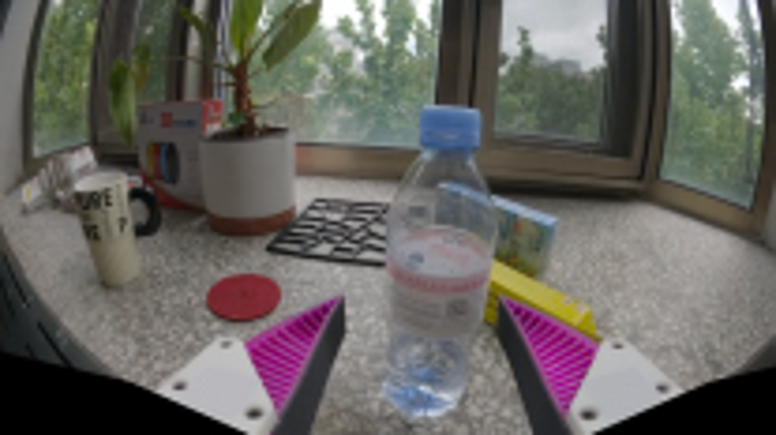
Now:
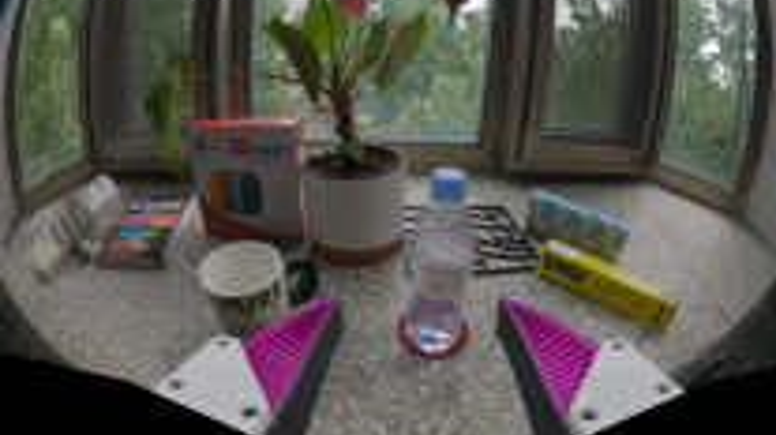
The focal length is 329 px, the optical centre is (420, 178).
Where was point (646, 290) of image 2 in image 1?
[550, 305]
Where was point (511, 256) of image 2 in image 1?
hidden
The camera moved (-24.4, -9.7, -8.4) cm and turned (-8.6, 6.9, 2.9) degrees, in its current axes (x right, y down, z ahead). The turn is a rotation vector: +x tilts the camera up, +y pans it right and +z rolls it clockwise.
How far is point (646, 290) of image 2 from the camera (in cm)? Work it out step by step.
In image 1: (550, 305)
Lens distortion: too large to triangulate
Depth by eye ~ 37.5 cm
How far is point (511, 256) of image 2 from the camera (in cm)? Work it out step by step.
In image 1: hidden, so can't triangulate
Depth by eye ~ 54.2 cm
